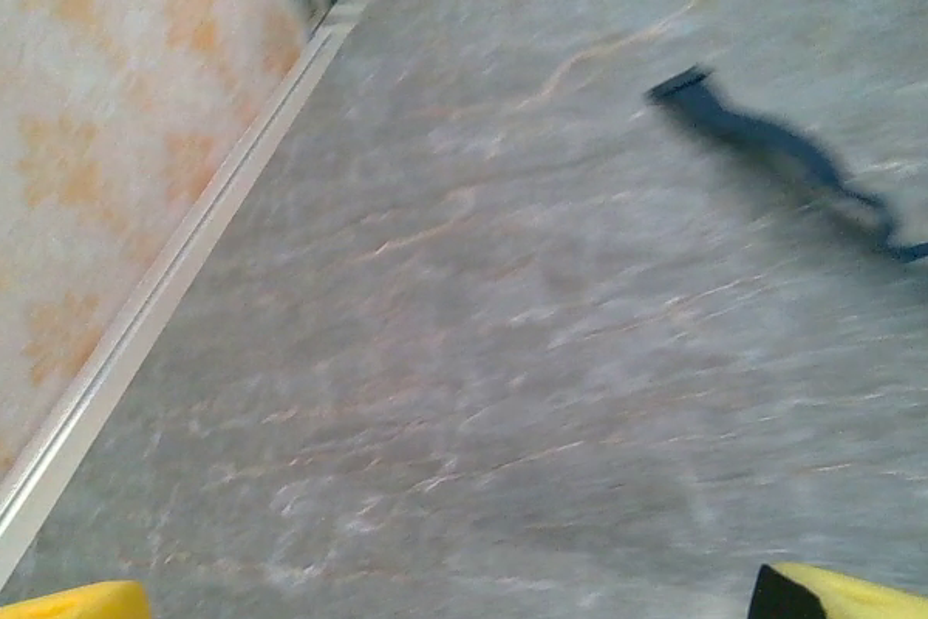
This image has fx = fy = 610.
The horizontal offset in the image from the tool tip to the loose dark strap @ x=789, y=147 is 13.4 cm right.
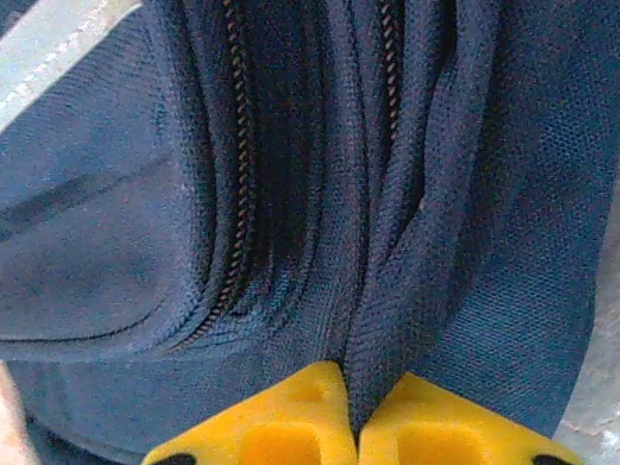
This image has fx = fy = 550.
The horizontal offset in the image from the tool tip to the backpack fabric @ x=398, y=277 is 0.5 cm right.
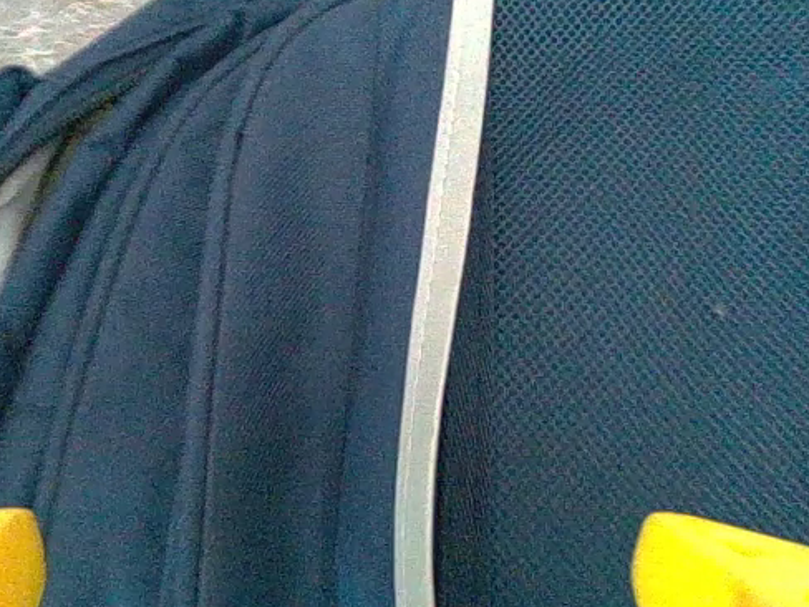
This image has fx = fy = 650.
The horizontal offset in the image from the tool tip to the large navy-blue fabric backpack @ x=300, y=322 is 0.8 cm left.
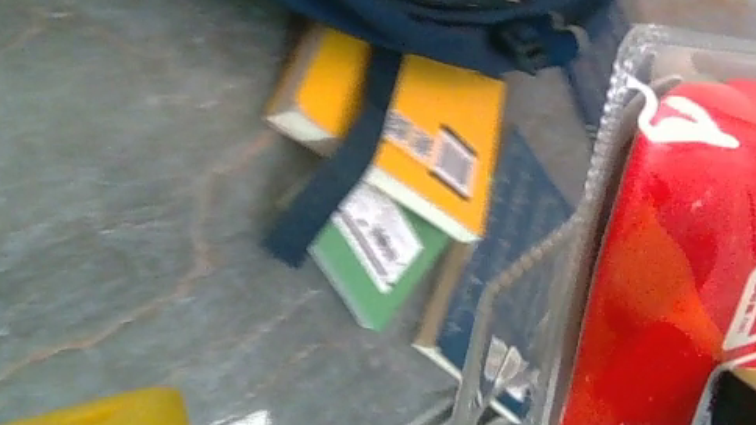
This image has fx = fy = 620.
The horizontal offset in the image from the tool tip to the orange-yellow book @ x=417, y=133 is 1.8 cm left.
